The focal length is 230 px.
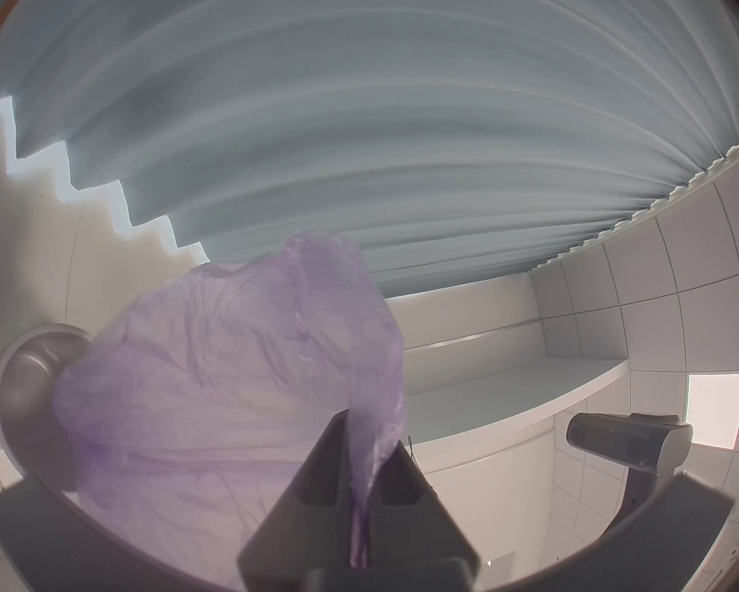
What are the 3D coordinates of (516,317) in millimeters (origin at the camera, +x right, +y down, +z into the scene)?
(1755, 254, 2551)

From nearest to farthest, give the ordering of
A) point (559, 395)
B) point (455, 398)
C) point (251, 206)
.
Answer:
point (251, 206)
point (559, 395)
point (455, 398)

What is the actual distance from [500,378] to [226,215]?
2749 millimetres

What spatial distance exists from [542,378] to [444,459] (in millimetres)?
1376

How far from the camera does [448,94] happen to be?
39.0 cm

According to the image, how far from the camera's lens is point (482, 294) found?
8.445 feet

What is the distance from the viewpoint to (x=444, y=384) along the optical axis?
2.50 m

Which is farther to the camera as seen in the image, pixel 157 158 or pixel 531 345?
pixel 531 345

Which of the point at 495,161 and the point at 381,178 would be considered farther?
the point at 381,178

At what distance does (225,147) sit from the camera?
42.1 centimetres

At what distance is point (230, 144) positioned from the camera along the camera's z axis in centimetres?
42.0

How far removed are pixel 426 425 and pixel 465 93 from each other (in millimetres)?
1879

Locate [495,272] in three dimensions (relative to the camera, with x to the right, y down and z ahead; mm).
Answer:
(1291, -233, 2259)

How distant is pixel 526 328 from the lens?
253.7cm

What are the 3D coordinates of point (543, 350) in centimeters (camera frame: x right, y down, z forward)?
(215.6, 66.9, 250.4)

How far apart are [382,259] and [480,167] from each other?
0.74 metres

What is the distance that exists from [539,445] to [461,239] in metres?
2.93

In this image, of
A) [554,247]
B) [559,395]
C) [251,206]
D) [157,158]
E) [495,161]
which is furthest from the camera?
[554,247]

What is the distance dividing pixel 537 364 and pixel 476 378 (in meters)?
0.74

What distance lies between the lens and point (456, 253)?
1431 millimetres

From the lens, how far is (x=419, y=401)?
2.23 meters

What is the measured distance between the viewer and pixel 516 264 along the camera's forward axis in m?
2.17
